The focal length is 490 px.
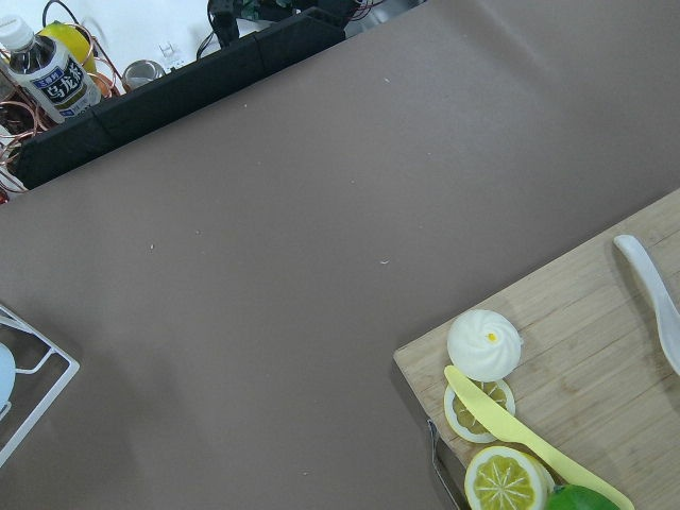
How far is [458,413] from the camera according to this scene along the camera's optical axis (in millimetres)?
405

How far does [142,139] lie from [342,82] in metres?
0.231

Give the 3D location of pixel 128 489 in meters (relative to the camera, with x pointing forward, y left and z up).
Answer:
(0.416, 0.179, -0.195)

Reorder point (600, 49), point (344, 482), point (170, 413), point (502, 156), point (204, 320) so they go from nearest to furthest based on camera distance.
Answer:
point (344, 482)
point (170, 413)
point (204, 320)
point (502, 156)
point (600, 49)

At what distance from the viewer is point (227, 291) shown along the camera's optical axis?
476 mm

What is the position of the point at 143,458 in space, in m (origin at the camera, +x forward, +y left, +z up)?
(0.425, 0.169, -0.173)

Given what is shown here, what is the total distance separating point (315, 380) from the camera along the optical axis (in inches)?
17.39

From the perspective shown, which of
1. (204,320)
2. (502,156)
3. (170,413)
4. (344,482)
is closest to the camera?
(344,482)

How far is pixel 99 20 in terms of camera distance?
0.695 m

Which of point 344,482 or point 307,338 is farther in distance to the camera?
point 307,338

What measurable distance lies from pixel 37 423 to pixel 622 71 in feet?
2.265

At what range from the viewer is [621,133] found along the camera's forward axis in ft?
1.699

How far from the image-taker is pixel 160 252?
495 millimetres

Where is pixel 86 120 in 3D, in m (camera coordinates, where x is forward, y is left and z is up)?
(0.499, 0.257, 0.139)

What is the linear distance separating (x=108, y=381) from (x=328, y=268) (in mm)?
227

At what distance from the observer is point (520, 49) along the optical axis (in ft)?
1.850

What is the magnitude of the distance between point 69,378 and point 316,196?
0.948 feet

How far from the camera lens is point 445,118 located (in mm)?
535

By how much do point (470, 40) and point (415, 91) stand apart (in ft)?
0.316

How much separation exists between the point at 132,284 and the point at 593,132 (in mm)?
497

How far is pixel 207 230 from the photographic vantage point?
501 millimetres

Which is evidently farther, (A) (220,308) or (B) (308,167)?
(B) (308,167)
